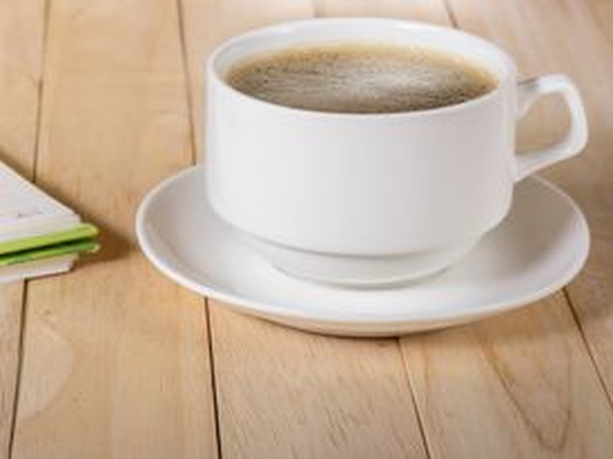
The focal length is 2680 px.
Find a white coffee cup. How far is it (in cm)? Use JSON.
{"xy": [371, 161], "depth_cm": 82.8}
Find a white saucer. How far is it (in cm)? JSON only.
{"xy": [368, 310], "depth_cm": 85.1}
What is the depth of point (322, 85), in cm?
87.2
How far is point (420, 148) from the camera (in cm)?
82.8
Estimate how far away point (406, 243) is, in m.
0.839
